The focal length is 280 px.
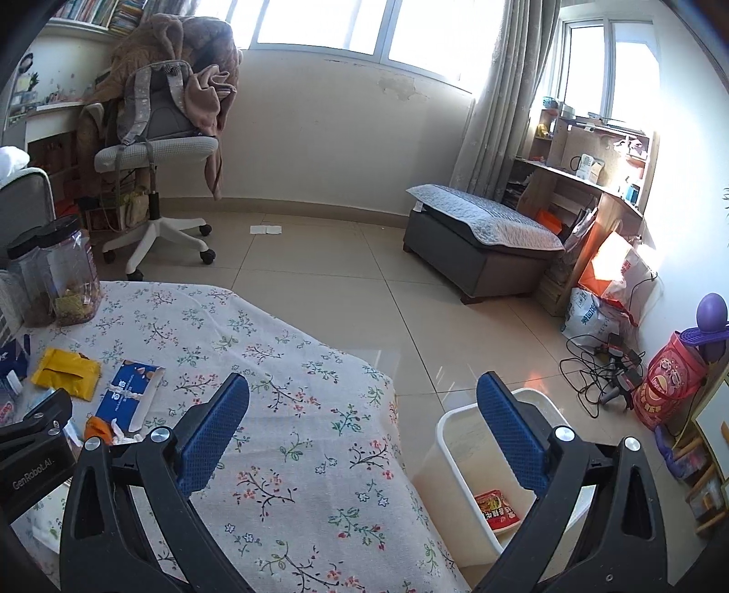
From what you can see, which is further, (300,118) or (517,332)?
(300,118)

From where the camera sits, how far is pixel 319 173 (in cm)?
159.8

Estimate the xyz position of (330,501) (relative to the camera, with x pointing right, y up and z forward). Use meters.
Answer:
(-0.030, -0.177, 0.199)

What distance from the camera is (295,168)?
5.105 ft

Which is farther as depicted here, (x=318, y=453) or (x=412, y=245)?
(x=412, y=245)

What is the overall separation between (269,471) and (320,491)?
2.01 inches

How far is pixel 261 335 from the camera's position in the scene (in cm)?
40.2

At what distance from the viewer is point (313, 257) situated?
1231 mm

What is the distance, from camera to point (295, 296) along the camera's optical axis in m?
0.954

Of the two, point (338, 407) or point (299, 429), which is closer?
point (299, 429)

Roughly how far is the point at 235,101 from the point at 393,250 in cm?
131.7

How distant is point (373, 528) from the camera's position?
0.180 meters

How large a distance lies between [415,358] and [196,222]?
117.1 centimetres

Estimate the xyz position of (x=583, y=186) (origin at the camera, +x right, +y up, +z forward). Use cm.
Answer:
(123.3, 63.0, 113.2)

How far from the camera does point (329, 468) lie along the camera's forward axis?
0.227 meters

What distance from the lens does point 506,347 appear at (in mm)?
922

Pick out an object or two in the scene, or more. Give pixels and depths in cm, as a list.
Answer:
- white bin (456, 438): 36.3 cm
- red snack wrapper (497, 507): 34.9 cm

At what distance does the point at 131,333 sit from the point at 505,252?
119.0 centimetres
